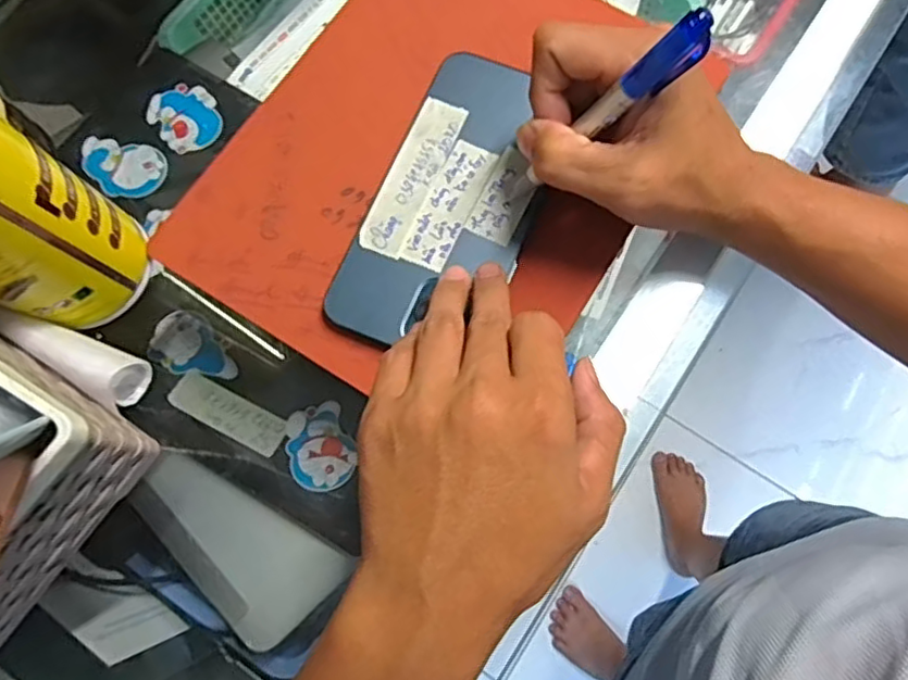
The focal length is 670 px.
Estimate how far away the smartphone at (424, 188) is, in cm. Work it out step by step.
Edges: (524, 71), (386, 346)
Actual size parallel to the image plane: about 15.2 cm
Size in pixels = sqrt((524 - 386)^2 + (346 - 71)^2) = 308 px
Depth = focal length * actual size / size in pixels = 670 * 15.2 / 308 = 33.1 cm
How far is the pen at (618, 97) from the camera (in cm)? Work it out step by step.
Edges: (512, 198), (706, 9)
Actual size parallel to the image plane: about 11.4 cm
Size in pixels = sqrt((706 - 512)^2 + (198 - 9)^2) = 271 px
Depth = focal length * actual size / size in pixels = 670 * 11.4 / 271 = 28.2 cm
